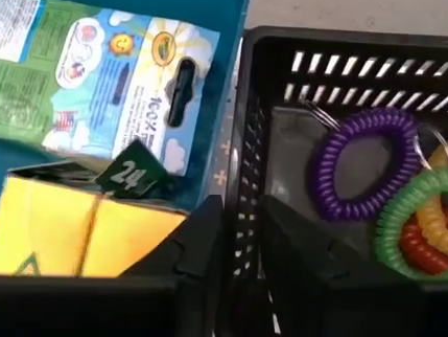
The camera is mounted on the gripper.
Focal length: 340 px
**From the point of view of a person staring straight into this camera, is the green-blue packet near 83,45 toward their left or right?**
Right.

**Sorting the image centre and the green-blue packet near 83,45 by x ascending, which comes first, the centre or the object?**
The object.

